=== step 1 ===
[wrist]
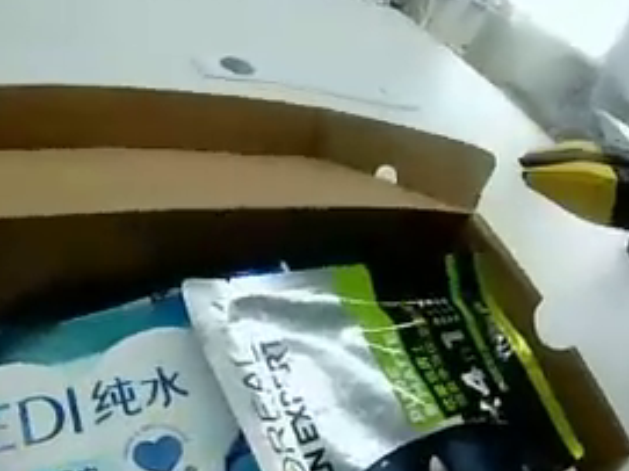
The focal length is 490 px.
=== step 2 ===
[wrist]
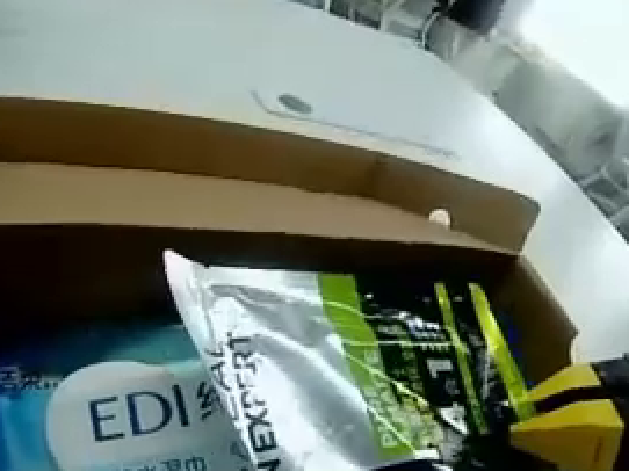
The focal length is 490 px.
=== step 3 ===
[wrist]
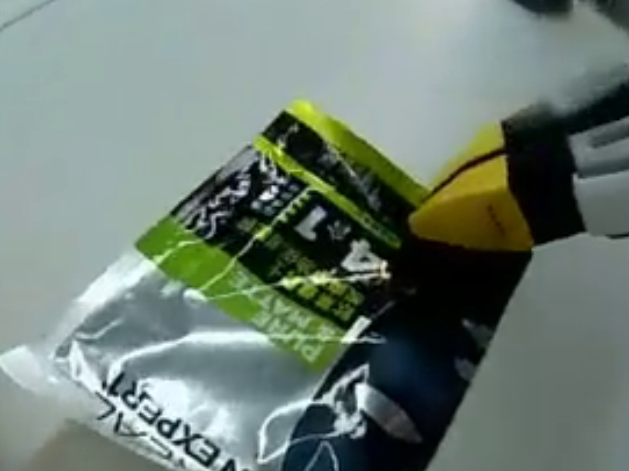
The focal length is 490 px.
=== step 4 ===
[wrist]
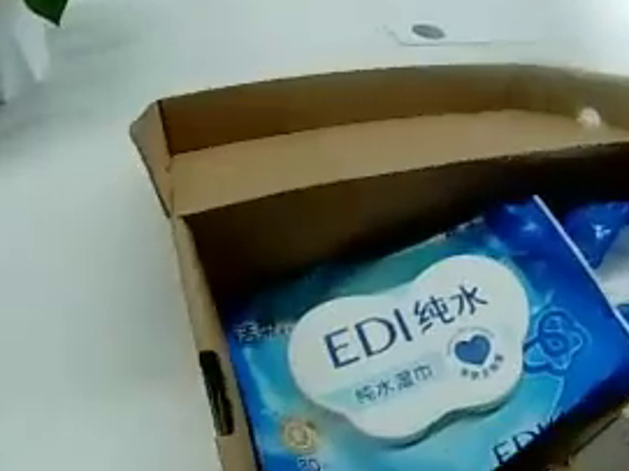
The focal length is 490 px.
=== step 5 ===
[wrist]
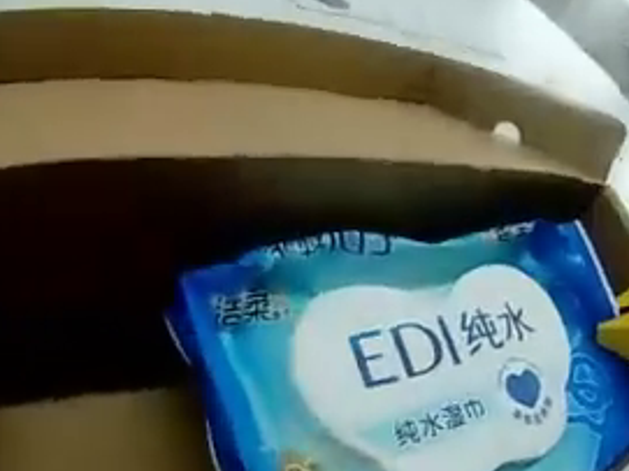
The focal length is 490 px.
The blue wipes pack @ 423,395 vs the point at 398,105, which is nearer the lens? blue wipes pack @ 423,395
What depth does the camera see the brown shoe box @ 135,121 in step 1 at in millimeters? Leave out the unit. 284
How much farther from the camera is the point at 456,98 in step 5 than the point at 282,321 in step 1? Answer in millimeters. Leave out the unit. 141
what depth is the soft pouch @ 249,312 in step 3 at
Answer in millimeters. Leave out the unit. 151
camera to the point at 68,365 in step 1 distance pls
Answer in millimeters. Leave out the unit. 150
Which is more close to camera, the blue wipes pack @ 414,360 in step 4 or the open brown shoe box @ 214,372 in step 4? open brown shoe box
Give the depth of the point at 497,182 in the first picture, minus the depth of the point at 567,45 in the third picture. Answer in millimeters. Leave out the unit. 160
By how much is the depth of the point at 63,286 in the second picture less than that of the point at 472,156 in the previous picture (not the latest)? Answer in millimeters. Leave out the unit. 56
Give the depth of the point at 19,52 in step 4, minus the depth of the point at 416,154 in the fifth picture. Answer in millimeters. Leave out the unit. 243
